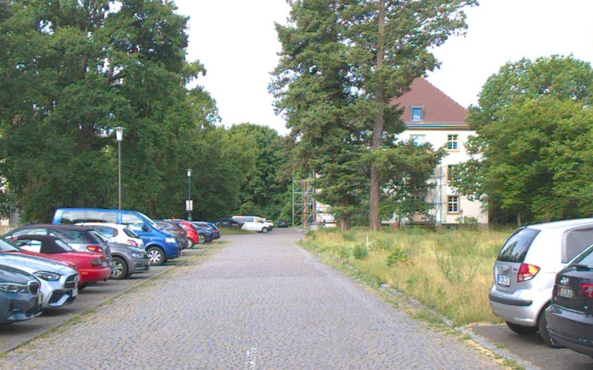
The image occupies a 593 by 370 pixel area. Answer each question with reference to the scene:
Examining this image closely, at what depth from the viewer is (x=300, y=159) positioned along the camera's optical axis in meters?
75.6

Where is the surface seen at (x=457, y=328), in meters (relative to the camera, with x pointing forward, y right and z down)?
(13.84, 2.38, 2.03)

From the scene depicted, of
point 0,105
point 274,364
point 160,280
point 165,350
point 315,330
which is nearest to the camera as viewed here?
point 274,364

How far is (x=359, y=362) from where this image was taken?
402 inches

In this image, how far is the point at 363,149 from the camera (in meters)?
70.7

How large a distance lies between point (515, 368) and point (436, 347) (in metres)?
1.45

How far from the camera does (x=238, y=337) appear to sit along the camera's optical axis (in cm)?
1206

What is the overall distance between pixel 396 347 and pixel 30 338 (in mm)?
5023

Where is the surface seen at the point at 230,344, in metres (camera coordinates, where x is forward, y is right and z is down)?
(11.45, -0.82, 1.88)

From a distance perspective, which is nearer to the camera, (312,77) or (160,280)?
(160,280)

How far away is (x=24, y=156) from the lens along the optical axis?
70.1 m

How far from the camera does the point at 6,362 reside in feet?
34.9

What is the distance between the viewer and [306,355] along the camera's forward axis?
10543 millimetres

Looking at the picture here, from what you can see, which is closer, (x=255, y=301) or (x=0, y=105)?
(x=255, y=301)

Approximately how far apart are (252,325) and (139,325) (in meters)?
1.78

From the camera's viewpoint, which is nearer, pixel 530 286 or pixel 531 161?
pixel 530 286

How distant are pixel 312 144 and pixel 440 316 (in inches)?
2456

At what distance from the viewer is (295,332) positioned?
12.7m

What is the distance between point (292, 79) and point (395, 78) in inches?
511

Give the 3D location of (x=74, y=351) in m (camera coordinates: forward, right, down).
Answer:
(11.20, -2.69, 1.93)

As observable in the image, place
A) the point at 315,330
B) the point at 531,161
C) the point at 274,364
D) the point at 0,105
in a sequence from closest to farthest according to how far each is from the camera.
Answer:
1. the point at 274,364
2. the point at 315,330
3. the point at 0,105
4. the point at 531,161

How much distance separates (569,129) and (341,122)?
18.3m

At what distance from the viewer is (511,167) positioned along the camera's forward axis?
262 feet
